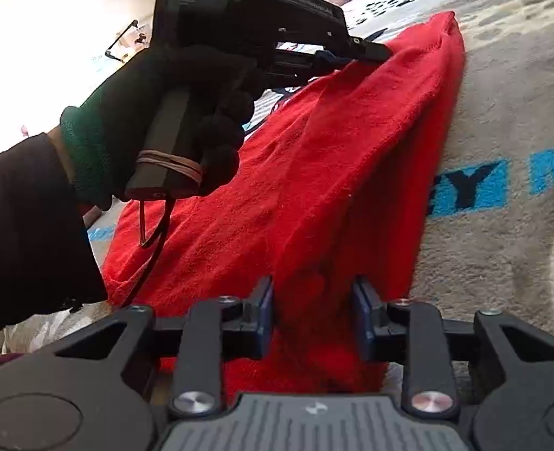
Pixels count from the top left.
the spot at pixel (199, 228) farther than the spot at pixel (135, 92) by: 6.9 cm
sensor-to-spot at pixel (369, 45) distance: 28.3 cm
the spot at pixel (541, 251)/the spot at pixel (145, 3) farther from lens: the spot at pixel (145, 3)
